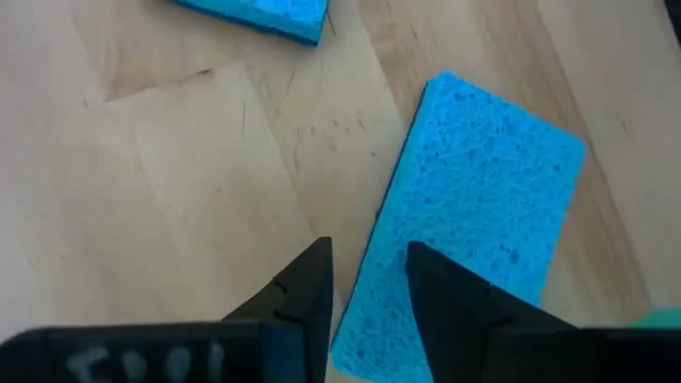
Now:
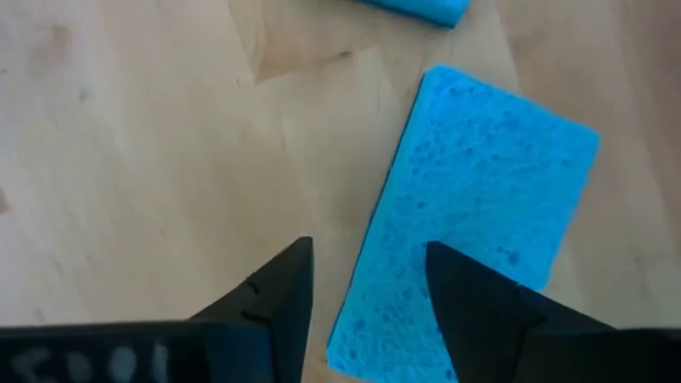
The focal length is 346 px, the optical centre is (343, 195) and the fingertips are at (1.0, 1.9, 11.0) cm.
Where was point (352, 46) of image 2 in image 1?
[213, 64]
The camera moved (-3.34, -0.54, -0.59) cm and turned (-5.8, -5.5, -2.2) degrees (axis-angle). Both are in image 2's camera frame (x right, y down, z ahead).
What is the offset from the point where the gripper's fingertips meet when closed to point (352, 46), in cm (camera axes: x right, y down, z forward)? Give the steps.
In image 1: (213, 64)
Lens distortion: small
With the camera's turn undone = (213, 64) rotated by (5.8, 5.5, 2.2) degrees = (251, 23)
Shift in x = 251 - 352 = -101 px
Pixels from centre = 251 - 343 = -92 px
Depth = (focal length * move right - pixels from centre * move ahead) / shift = (346 * (-3.34) - (-92) * (-0.59)) / (-101) = (-1155.64 - 54.28) / (-101) = -1209.92 / (-101) = 12.0 cm
Right of the camera = (x - centre x) * depth / focal length = (352 - 343) * 12.0 / 346 = 0.3 cm
Down from the camera = (y - centre y) * depth / focal length = (46 - 195) * 12.0 / 346 = -5.2 cm
From the fingertips = (right, down, depth) - fingertips = (0.3, -5.2, 12.0) - (1.0, 1.9, 11.0) = (-0.7, -7.1, 1.0) cm
Between the fingers? no
